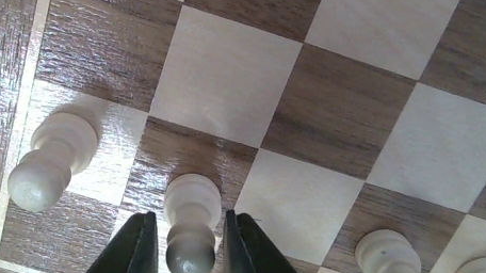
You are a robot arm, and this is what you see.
hand lateral shift for the checked wooden board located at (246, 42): Right by 1.4 cm
the checked wooden board vertical alignment error from the gripper's centerline, hand camera: Up by 3.9 cm
the checked wooden board ahead of fingertips along the gripper's axis: 2.5 cm
